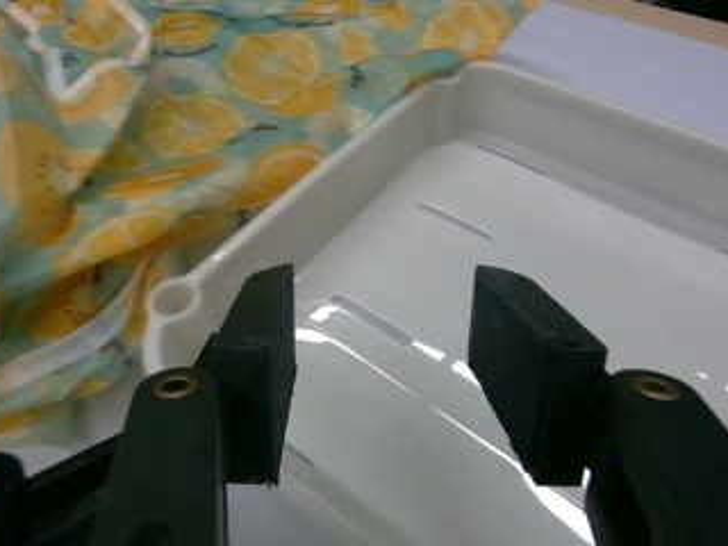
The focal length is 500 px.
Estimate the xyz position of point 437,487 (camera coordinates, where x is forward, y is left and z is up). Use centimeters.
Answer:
(15.2, -2.2, -6.6)

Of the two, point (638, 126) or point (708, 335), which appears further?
point (638, 126)

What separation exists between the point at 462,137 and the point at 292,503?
19.0 cm

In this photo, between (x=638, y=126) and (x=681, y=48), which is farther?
(x=681, y=48)

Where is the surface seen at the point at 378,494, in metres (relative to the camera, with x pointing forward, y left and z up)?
(0.150, -0.004, -0.067)

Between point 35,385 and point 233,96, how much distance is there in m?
0.159

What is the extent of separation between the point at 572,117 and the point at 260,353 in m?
0.209

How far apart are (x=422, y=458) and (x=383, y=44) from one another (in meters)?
0.199

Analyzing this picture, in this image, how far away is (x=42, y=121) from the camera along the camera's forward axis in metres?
0.179

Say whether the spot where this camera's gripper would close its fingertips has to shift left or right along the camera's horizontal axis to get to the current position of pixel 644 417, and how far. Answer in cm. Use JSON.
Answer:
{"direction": "right", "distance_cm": 3.1}

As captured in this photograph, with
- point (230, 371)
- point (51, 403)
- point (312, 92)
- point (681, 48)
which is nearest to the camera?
point (230, 371)

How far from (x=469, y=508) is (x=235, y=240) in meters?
0.111

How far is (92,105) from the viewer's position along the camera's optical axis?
20.3 cm

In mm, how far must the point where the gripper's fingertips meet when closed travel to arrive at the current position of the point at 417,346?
74

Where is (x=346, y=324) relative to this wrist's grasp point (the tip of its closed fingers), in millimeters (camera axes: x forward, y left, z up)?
(74, 10, -13)

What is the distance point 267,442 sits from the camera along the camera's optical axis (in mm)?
74

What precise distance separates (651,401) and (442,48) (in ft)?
0.701

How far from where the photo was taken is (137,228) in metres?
0.169

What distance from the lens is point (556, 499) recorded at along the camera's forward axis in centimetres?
15.3

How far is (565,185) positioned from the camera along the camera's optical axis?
238 millimetres

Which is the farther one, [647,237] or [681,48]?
[681,48]

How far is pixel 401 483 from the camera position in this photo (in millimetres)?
152

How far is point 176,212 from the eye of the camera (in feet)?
0.562

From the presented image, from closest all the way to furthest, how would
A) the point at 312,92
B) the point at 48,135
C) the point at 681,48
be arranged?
the point at 48,135, the point at 312,92, the point at 681,48

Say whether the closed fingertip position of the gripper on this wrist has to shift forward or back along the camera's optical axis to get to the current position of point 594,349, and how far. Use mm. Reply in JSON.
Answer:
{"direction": "back", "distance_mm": 42}

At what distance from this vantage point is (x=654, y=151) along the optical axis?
218 mm

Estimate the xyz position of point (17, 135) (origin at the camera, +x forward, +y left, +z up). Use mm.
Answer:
(167, 122, 48)
